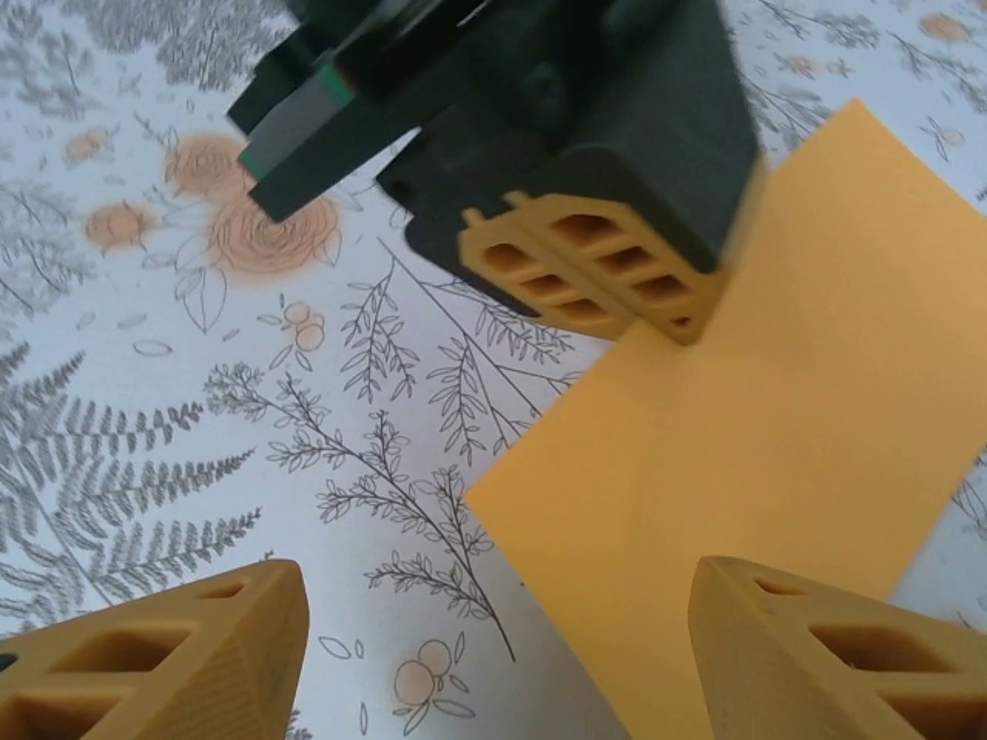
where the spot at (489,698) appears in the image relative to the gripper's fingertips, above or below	below
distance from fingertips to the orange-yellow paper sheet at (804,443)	10 centimetres
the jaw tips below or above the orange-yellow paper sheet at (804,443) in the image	below
